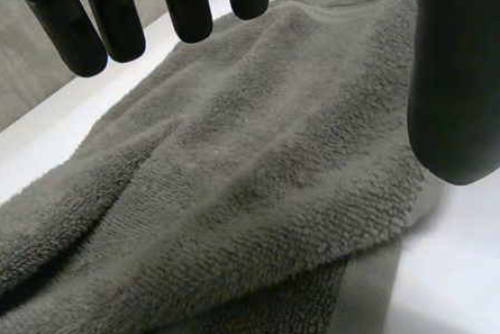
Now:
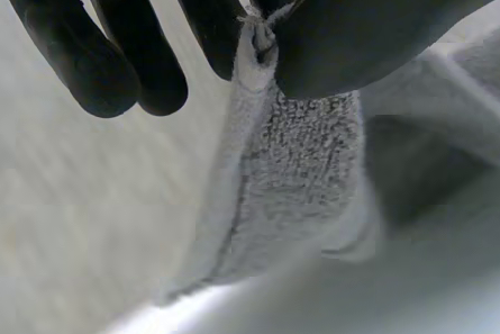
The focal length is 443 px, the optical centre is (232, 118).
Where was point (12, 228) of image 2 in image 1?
out of view
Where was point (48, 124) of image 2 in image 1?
out of view
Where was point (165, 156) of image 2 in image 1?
out of view
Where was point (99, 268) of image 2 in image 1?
out of view
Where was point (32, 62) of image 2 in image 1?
out of view
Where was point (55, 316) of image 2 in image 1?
out of view
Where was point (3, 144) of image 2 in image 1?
out of view
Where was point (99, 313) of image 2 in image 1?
out of view
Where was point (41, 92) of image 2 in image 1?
out of view
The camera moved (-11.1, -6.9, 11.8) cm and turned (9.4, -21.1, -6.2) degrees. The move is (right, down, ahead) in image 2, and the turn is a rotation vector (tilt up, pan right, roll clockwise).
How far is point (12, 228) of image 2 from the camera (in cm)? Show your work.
Match in image 1: out of view, so can't triangulate
Estimated depth ≈ 51.7 cm
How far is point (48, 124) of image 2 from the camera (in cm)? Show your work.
Match in image 1: out of view, so can't triangulate
Estimated depth ≈ 53.4 cm
